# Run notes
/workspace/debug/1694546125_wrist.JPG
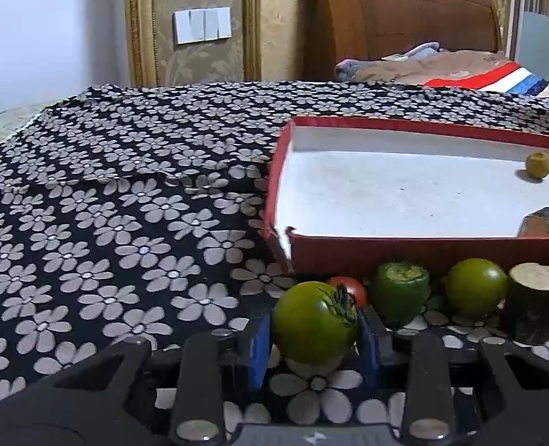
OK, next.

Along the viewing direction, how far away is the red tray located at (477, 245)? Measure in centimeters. 20.6 cm
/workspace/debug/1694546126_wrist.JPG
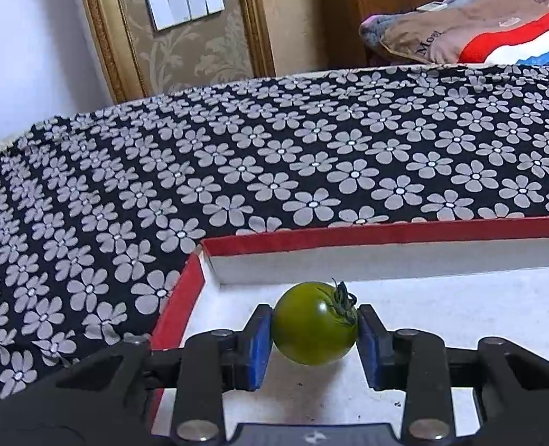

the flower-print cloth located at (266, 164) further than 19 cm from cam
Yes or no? yes
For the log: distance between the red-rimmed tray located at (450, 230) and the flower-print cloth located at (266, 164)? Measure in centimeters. 18.4 cm
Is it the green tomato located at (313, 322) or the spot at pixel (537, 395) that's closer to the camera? the spot at pixel (537, 395)
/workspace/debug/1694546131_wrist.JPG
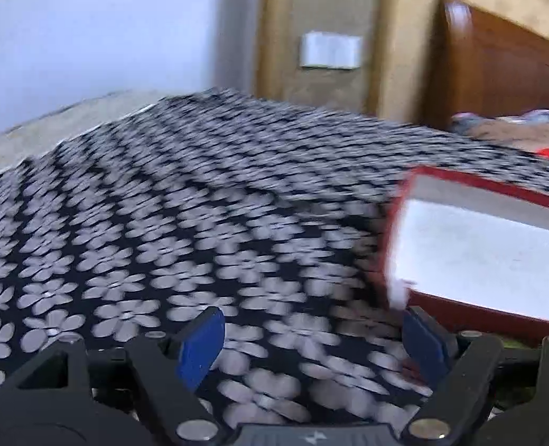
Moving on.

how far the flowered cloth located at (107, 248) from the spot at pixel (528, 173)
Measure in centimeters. 55.3 cm
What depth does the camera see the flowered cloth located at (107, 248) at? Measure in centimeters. 27.2 cm
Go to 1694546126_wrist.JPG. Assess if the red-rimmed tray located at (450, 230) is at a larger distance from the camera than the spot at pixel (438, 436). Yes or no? yes
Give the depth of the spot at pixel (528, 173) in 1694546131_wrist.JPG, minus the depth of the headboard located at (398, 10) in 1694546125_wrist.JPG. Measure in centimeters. -90.3 cm
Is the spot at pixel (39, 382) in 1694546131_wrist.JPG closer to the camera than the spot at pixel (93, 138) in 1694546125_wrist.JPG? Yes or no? yes
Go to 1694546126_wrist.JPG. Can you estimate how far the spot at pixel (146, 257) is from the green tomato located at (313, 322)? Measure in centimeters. 16.6 cm
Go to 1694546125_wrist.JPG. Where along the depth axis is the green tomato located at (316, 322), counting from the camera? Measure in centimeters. 13.3 cm
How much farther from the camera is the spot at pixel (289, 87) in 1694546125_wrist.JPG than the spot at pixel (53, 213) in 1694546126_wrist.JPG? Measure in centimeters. 30.0 cm
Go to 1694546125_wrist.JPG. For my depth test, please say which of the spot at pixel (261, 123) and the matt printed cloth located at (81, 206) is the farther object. the spot at pixel (261, 123)
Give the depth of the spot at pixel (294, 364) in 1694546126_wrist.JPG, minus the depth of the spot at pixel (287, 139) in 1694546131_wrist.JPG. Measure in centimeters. -34.5 cm
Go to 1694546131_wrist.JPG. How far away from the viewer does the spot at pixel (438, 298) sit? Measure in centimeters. 19.1 cm
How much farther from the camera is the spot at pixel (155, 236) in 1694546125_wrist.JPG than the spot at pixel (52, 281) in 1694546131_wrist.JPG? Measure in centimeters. 5.2 cm
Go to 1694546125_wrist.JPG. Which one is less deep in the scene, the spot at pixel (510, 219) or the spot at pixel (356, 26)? the spot at pixel (510, 219)
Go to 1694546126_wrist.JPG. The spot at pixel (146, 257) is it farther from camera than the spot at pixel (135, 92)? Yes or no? no
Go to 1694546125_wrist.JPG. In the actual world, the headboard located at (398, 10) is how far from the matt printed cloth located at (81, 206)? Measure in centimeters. 152.9 cm
